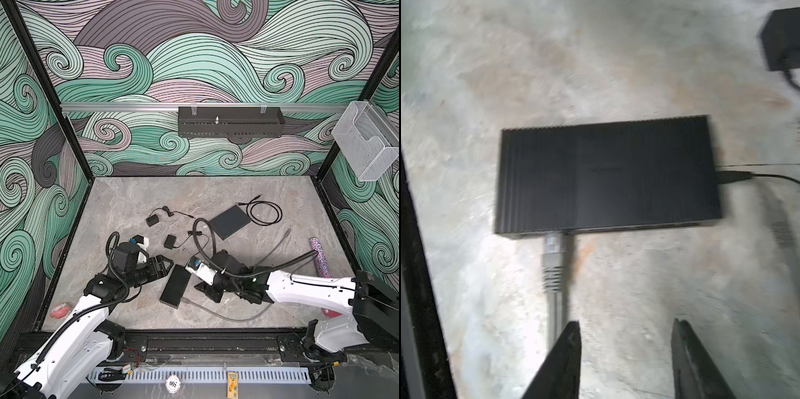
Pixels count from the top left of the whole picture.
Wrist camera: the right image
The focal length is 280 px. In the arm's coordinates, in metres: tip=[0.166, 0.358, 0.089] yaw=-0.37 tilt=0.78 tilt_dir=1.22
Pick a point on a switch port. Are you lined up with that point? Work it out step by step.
Switch port: pixel (562, 231)
Going straight down, the gripper lands at: (626, 307)
Offset right in the picture ≈ -0.040 m
Offset up in the picture ≈ 0.043 m
Picture right, in the arm's axes = (cos(yaw), sin(yaw)) = (cos(-0.37), sin(-0.37)) = (0.932, -0.362)
Picture up, in the arm's axes = (-sin(yaw), cos(yaw)) = (0.362, 0.932)
Move = offset right × picture right + offset up × picture up = -0.040 × (0.932, -0.362) + 0.043 × (0.362, 0.932) = (-0.022, 0.055) m
New position = tip + move = (0.166, 0.358) + (-0.022, 0.055) = (0.144, 0.413) m
Length of the move = √((-0.022)² + 0.055²) = 0.059 m
Lined up (within 0.02 m)? 0.059 ≥ 0.02, so no
